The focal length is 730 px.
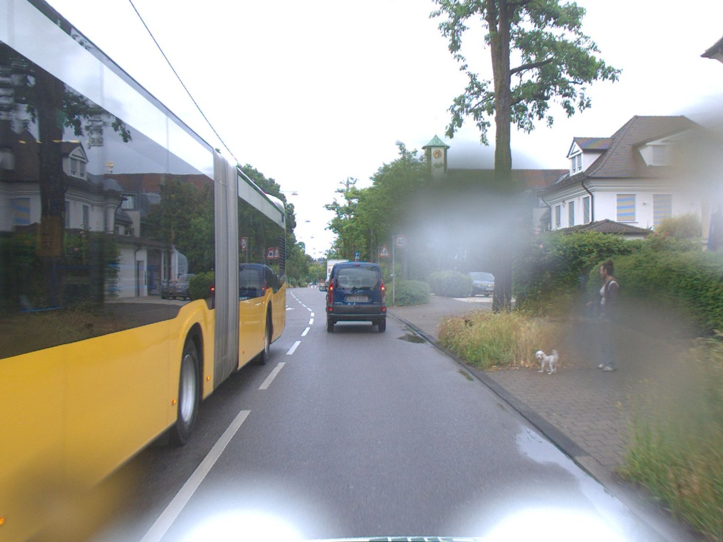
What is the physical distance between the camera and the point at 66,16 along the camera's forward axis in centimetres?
376

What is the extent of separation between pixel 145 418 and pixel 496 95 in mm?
12102

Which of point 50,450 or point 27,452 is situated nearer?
point 27,452

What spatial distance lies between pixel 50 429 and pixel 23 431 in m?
0.32

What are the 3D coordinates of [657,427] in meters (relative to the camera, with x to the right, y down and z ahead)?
(2.11, 1.07, 5.13)

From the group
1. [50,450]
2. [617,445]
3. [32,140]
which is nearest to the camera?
[50,450]

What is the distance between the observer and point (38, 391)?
11.1 feet

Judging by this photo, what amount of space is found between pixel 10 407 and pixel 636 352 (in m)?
11.4

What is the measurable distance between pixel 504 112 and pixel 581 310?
11.7 meters

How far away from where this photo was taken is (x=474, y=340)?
41.5 feet

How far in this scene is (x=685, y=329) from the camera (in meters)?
12.8

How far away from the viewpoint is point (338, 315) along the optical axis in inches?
747

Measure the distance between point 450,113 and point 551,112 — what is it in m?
2.62

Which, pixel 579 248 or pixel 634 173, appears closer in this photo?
pixel 579 248

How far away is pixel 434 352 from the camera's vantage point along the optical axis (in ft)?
47.0

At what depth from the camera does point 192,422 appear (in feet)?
22.2

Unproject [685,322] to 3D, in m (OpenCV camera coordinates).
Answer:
(5.78, 0.88, 12.81)

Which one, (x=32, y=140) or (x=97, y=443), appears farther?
(x=32, y=140)

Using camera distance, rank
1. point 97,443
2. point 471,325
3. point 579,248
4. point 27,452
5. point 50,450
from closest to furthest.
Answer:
point 27,452 → point 50,450 → point 97,443 → point 471,325 → point 579,248

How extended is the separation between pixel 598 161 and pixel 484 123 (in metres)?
26.4

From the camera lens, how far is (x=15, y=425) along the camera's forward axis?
3.18m

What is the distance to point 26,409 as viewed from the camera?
10.8 ft

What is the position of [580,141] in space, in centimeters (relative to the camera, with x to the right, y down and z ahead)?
(1280, -725, 4218)
